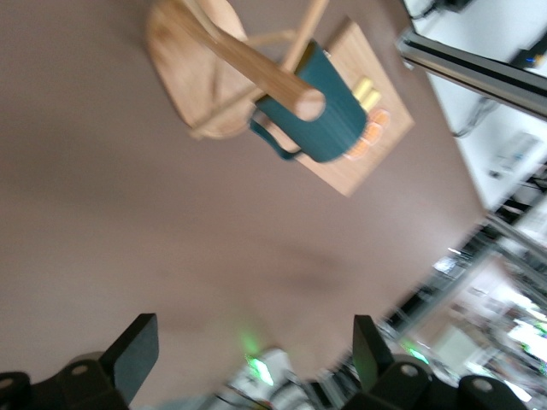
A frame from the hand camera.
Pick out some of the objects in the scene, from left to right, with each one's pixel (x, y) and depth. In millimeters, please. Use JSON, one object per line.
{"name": "teal mug", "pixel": [343, 120], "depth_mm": 323}
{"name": "wooden cutting board", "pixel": [352, 55], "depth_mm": 579}
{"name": "yellow food piece", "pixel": [373, 97], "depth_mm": 661}
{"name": "orange slice", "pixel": [373, 131], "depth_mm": 736}
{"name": "orange slice", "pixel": [380, 116], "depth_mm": 711}

